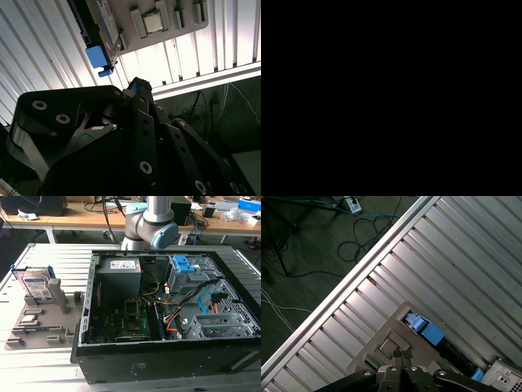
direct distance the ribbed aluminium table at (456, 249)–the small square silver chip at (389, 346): 27.8 cm
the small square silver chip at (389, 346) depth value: 35.9 cm
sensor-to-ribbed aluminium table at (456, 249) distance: 39.0 cm
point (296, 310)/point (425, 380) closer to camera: point (425, 380)
